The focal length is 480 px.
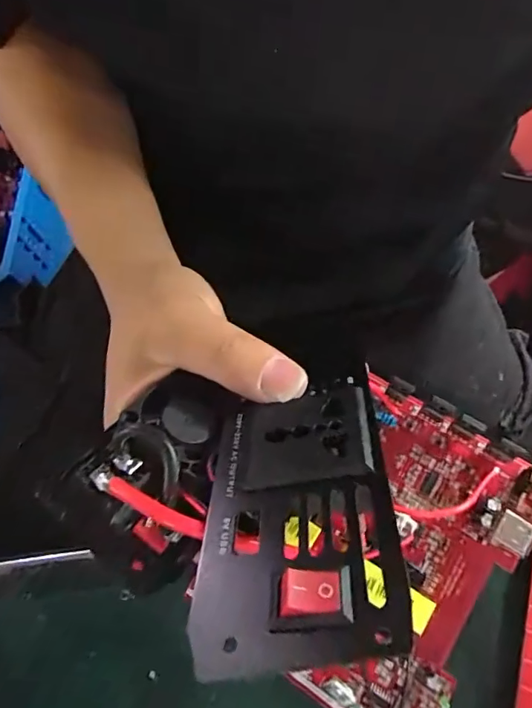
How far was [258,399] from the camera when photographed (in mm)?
181

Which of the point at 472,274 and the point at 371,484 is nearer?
the point at 371,484

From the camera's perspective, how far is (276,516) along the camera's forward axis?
0.469ft

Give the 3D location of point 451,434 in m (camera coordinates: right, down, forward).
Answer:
(0.084, 0.036, 0.216)

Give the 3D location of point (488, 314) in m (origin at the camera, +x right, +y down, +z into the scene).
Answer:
(0.202, -0.036, 0.434)

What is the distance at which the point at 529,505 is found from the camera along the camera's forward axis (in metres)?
0.20

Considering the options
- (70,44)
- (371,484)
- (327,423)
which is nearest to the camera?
(371,484)

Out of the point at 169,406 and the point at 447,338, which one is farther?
the point at 447,338

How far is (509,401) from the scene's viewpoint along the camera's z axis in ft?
1.41

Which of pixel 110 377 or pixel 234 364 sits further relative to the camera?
pixel 110 377

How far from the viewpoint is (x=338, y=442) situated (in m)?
0.15

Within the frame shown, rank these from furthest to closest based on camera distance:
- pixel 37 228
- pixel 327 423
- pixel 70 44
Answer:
pixel 37 228 → pixel 70 44 → pixel 327 423

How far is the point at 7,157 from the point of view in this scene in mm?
1079

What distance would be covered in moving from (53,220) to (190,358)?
0.84 m

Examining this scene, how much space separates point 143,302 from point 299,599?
0.453ft

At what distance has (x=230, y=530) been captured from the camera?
0.473 feet

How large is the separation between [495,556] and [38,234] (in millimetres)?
875

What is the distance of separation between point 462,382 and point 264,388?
11.28 inches

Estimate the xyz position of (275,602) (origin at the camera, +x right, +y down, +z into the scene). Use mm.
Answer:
(2, 63, 121)

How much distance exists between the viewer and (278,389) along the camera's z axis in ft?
0.59

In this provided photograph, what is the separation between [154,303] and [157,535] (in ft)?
0.31

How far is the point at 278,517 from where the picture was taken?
143 millimetres

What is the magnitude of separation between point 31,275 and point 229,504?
817mm
